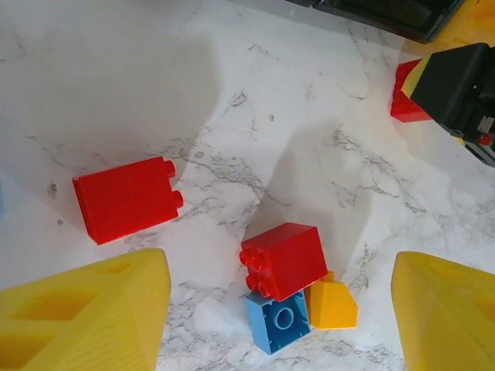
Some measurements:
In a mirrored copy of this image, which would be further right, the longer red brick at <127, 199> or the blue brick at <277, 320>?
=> the longer red brick
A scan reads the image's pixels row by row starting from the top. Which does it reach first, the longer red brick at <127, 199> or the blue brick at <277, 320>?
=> the longer red brick
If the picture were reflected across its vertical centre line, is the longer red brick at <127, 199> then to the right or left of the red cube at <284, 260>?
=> right
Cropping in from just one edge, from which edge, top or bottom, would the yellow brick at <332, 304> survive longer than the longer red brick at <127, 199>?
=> top
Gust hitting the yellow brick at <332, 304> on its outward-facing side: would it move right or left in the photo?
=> left
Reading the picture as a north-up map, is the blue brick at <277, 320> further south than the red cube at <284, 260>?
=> yes
